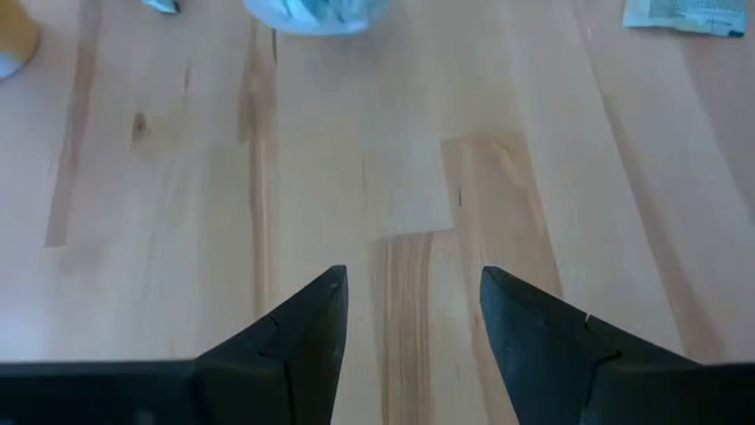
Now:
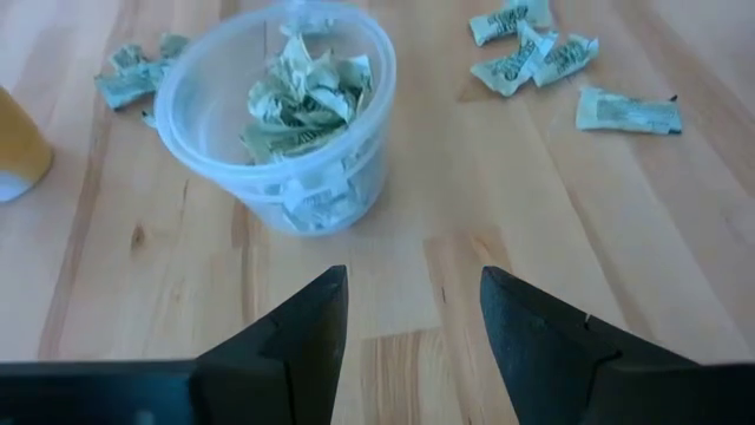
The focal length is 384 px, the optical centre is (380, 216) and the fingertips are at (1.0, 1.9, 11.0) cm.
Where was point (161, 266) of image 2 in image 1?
[164, 157]
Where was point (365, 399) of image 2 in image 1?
[373, 295]
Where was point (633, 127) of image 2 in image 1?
[688, 27]
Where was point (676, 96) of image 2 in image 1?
out of view
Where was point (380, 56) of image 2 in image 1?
out of view
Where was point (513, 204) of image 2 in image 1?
[542, 109]
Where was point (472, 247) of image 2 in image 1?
[492, 148]
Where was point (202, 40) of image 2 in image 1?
out of view
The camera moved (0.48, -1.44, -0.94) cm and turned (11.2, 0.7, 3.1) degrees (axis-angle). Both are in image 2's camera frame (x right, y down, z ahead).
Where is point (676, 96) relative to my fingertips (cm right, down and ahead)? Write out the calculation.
Match in image 1: out of view, so can't triangulate
Depth ≈ 23.3 cm
Right of the camera ≈ 18.2 cm
Down from the camera ≈ -7.4 cm
From the fingertips = (right, down, depth) - fingertips = (18.2, -7.4, 23.3) - (1.0, 1.9, 11.0) = (17.2, -9.3, 12.3) cm
Would closing now pinch that exact spot? no
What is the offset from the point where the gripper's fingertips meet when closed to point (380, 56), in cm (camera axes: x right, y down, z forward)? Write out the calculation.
Match in image 1: out of view, so can't triangulate
Depth ≈ 16.4 cm
Right of the camera = (x - centre x) × depth / focal length = (380 - 380) × 16.4 / 384 = 0.0 cm
Down from the camera = (y - centre y) × depth / focal length = (56 - 216) × 16.4 / 384 = -6.8 cm
From the fingertips = (right, down, depth) - fingertips = (0.0, -6.8, 16.4) - (1.0, 1.9, 11.0) = (-1.0, -8.7, 5.4) cm
Would closing now pinch that exact spot? no
